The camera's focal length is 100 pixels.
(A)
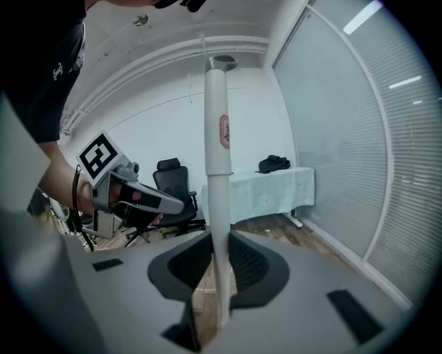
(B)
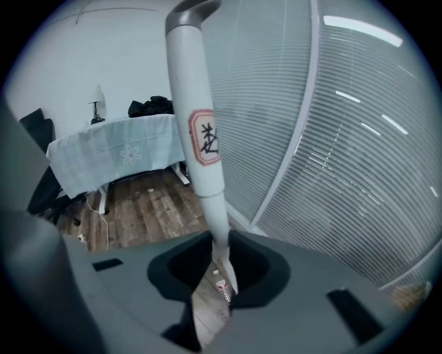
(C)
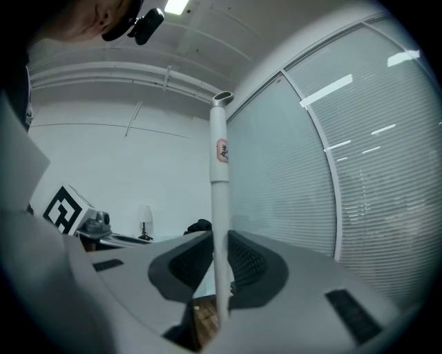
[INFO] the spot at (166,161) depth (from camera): 124 centimeters
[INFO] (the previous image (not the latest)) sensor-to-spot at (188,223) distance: 82 centimeters
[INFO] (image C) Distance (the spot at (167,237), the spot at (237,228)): 80 centimeters
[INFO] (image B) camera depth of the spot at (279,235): 61 centimeters
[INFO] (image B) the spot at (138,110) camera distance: 58 centimeters
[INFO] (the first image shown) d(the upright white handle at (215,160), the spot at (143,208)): 13 centimeters
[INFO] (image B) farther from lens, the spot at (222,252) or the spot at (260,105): the spot at (260,105)
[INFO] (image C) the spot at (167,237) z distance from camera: 102 centimeters
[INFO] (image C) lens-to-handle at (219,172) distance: 12 centimeters
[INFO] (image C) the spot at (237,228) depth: 112 centimeters
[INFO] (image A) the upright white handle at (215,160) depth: 10 centimeters
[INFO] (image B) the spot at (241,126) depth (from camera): 62 centimeters
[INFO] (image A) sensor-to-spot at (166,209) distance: 15 centimeters
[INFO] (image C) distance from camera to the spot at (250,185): 102 centimeters
